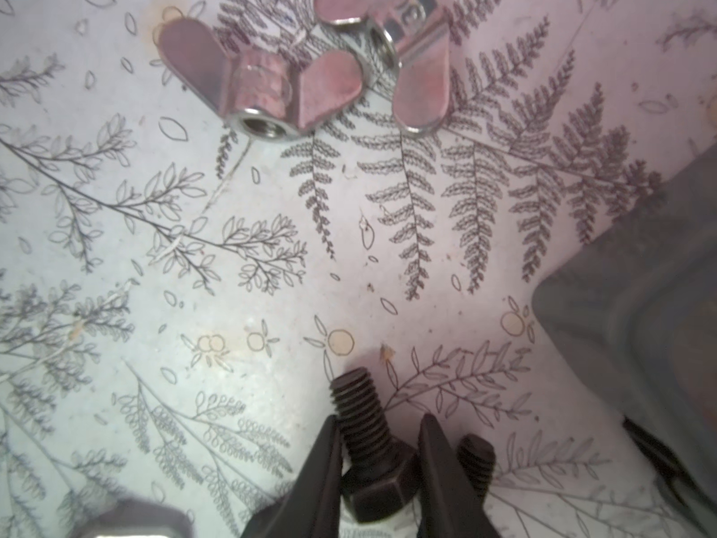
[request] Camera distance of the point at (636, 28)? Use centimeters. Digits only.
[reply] 8.7
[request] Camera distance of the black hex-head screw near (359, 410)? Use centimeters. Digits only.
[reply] 8.7
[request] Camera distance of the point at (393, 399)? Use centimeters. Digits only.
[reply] 10.0
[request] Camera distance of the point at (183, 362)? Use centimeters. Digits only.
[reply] 10.5
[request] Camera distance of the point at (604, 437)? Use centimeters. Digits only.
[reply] 9.4
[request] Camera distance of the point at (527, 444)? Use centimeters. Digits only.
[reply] 9.6
